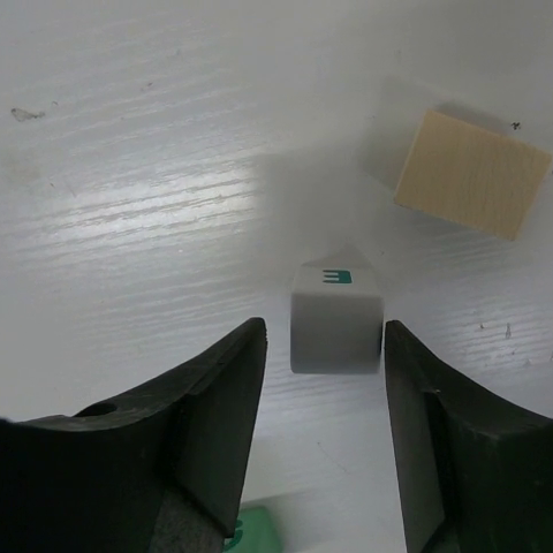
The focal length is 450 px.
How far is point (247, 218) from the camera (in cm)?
16.3
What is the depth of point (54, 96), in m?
0.150
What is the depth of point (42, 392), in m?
0.181
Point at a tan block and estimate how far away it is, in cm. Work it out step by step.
Location: (475, 177)
Edge pixels: (409, 155), (533, 198)
Size in the image = sqrt((533 - 409)^2 + (198 - 155)^2) = 131 px
True size: about 4.3 cm
Distance from the camera = focal length * true size / size in the image = 450 * 4.3 / 131 = 14.8 cm
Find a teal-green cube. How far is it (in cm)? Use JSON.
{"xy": [255, 536], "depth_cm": 18.6}
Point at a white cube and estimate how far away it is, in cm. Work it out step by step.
Location: (336, 317)
Edge pixels: (292, 310), (383, 310)
Size in the image = 383 - 292 = 91 px
True size: about 2.8 cm
Distance from the camera = focal length * true size / size in the image = 450 * 2.8 / 91 = 13.8 cm
